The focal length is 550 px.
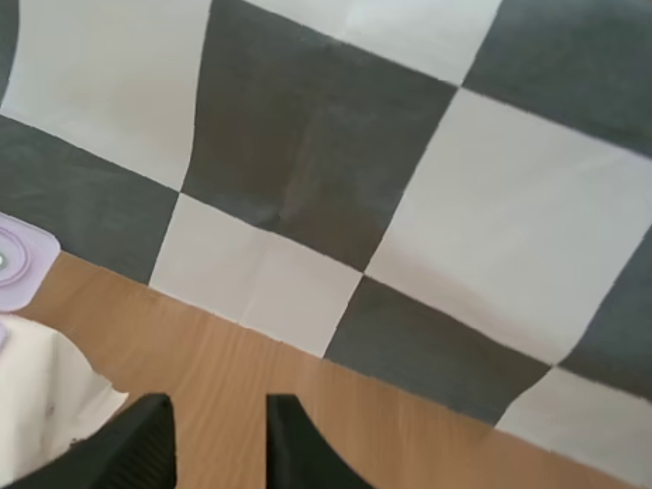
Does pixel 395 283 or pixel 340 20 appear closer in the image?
pixel 340 20

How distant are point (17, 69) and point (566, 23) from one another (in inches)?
15.51

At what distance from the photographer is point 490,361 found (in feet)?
1.459

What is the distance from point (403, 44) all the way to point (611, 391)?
0.330 meters

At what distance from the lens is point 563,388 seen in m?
0.471

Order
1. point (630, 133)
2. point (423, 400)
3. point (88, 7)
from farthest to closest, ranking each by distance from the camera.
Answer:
point (423, 400), point (88, 7), point (630, 133)

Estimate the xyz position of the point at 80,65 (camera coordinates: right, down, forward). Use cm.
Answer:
(-19.5, -14.2, 42.4)

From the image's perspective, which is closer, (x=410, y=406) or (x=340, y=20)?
(x=340, y=20)

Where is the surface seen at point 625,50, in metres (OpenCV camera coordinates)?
(0.177, -0.115, 0.341)

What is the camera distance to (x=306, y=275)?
0.449 m

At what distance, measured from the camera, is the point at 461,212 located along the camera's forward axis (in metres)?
0.398

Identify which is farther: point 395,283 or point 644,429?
point 644,429

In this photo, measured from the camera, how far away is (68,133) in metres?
0.428

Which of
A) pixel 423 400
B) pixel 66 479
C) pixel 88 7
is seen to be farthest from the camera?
pixel 423 400

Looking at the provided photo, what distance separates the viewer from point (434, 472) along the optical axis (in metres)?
0.415

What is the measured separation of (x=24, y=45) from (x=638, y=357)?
541 mm

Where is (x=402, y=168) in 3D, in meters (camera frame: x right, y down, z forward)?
(0.053, -0.054, 0.395)

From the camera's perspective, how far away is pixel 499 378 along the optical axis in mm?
458

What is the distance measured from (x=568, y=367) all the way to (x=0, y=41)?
0.524m

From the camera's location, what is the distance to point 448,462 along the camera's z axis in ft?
1.431

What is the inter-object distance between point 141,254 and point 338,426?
0.220 m

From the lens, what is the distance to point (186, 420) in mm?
293

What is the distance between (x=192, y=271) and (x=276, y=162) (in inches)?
4.53
